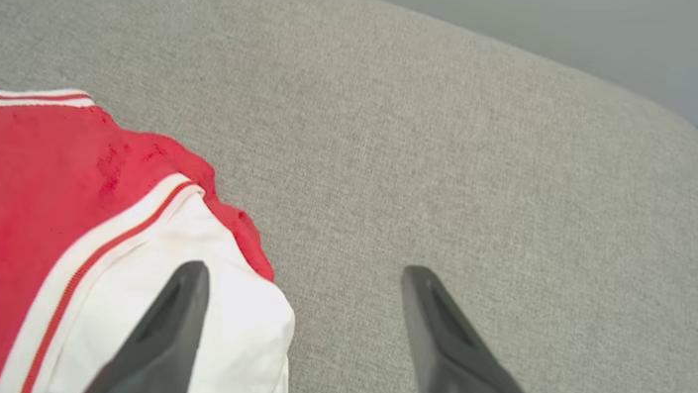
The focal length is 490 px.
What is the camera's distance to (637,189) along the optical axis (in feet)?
1.132

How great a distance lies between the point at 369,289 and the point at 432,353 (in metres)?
0.163

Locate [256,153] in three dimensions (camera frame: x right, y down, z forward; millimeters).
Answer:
(-52, -24, 270)

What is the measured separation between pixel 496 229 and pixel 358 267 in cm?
8.9

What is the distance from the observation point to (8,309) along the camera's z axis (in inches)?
6.56

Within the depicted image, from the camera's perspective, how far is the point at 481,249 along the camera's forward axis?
0.926 ft

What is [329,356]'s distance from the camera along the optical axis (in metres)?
0.229

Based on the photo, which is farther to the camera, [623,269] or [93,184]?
[623,269]

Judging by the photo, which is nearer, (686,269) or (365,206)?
(365,206)

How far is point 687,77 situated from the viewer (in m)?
0.556

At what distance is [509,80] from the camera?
0.366 m

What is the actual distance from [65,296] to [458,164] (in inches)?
8.95

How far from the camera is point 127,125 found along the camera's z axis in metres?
0.256

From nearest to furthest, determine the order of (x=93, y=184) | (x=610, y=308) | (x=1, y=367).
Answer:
(x=1, y=367) < (x=93, y=184) < (x=610, y=308)

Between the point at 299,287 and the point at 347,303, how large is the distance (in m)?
0.025

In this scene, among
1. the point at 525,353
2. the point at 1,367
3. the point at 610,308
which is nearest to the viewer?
the point at 1,367

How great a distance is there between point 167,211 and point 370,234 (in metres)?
0.110

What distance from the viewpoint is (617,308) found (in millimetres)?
294

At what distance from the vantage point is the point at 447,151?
0.310 m

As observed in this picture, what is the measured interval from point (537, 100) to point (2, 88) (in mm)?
338

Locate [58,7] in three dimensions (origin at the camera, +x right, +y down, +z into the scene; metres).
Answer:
(-0.177, -0.117, 0.283)

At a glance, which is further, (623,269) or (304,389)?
(623,269)

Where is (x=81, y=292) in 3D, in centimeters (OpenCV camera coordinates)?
(-10.2, 3.6, 17.1)
